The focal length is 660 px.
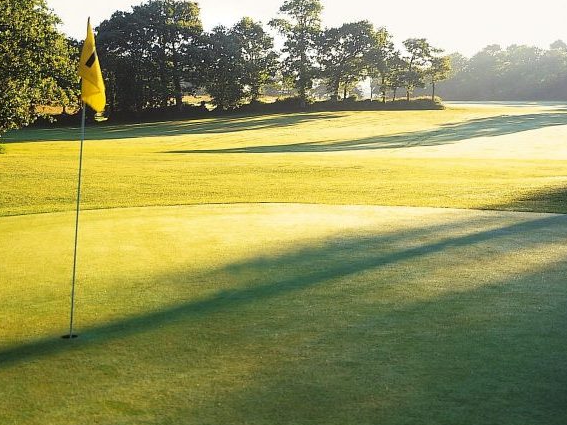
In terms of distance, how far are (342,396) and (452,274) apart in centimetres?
306

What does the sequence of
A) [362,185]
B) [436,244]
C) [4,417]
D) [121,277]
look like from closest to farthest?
[4,417], [121,277], [436,244], [362,185]

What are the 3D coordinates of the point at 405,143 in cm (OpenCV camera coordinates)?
(681, -385, 3698)

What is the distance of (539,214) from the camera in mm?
10810

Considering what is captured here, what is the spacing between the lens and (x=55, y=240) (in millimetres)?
8113

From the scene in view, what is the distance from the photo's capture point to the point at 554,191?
14.4 meters

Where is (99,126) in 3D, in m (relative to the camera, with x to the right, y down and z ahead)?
(-16.60, -7.76, 59.71)

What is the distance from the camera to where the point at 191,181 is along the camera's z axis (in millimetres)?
17235

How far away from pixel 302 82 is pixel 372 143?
113 feet

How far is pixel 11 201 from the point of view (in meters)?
13.7

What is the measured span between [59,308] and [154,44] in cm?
6639

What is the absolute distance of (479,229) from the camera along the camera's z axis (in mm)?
9043

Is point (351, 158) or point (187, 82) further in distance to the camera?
point (187, 82)

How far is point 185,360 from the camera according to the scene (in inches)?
162

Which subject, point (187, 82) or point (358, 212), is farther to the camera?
point (187, 82)

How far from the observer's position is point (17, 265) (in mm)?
6737

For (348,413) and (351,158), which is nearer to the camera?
(348,413)

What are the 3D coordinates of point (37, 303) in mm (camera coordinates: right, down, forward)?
(-2018, 746, 5444)

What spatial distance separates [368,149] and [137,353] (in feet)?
99.7

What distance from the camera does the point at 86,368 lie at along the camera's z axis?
401cm

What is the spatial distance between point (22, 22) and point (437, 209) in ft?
69.3

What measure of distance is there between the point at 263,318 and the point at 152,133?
45.9 m

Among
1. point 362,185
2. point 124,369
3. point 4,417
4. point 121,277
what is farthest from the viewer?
point 362,185
